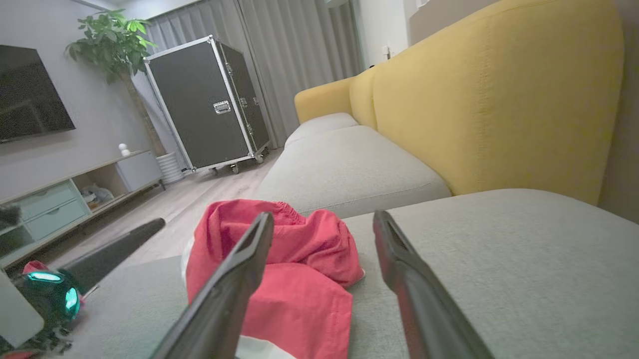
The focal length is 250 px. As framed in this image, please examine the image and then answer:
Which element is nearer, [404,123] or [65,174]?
[404,123]

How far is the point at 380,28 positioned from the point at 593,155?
2065 millimetres

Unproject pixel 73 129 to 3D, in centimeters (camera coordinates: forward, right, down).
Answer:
(219.8, -229.4, -65.4)

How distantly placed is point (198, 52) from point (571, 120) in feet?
8.677

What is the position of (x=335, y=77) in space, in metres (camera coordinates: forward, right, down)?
(3.255, 0.200, -1.626)

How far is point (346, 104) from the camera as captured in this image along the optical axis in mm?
2587

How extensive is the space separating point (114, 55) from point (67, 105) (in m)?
0.775

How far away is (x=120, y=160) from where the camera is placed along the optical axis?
225.8cm

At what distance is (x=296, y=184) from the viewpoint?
28.01 inches

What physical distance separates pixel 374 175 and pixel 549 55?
402 mm

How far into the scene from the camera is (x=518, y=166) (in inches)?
19.79

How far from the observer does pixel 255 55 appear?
10.377 ft

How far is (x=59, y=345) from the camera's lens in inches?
11.53

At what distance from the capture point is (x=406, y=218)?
401 millimetres

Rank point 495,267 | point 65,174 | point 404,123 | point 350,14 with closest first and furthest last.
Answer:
point 495,267, point 404,123, point 65,174, point 350,14

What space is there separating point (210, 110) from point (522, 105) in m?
2.528

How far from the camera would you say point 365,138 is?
1.073 metres

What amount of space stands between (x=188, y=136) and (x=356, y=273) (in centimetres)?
272.2

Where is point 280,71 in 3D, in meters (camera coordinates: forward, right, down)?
(3.232, -0.517, -1.703)

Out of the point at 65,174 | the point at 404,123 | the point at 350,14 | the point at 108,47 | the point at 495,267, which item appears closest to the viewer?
the point at 495,267

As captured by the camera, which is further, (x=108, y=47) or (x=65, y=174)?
(x=108, y=47)

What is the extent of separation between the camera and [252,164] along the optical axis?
2926mm

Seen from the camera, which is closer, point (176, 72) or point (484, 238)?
point (484, 238)
